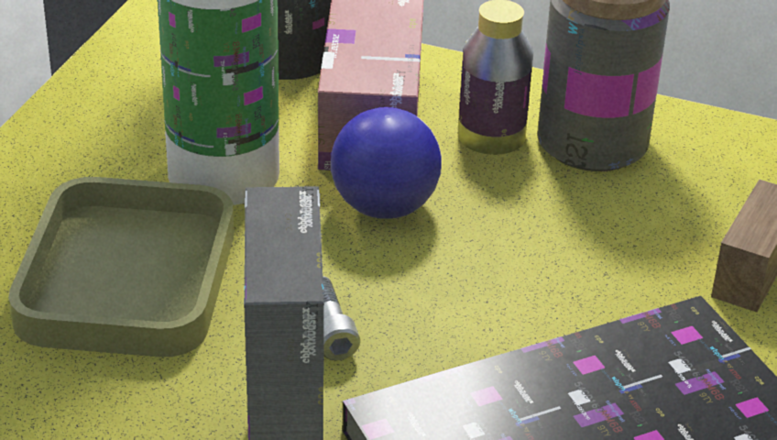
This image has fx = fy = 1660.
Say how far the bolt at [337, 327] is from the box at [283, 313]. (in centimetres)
19.5 cm.
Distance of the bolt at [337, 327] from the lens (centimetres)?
97.2 cm.
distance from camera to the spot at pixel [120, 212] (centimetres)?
109.1 cm.
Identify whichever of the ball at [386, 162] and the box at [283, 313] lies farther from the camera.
The ball.
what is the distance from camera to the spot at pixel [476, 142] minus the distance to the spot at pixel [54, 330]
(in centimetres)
18.0 cm.
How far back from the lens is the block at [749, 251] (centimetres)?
101.1 cm.
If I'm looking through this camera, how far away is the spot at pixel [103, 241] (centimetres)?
106.6 cm.
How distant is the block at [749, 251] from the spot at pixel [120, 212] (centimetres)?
40.6 cm.
